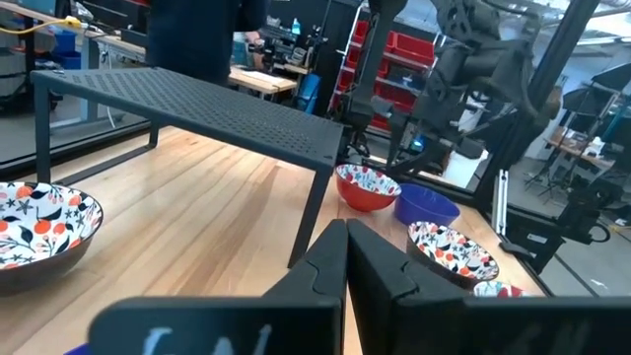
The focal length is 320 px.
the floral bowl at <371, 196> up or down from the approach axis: down
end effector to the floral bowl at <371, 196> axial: 39.7 centimeters
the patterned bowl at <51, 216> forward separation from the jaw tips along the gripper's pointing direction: 16.1 centimeters
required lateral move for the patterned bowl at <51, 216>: left
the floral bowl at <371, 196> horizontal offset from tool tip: right by 7.7 centimeters
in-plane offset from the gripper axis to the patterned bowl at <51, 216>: left by 25.3 centimeters and down by 7.3 centimeters
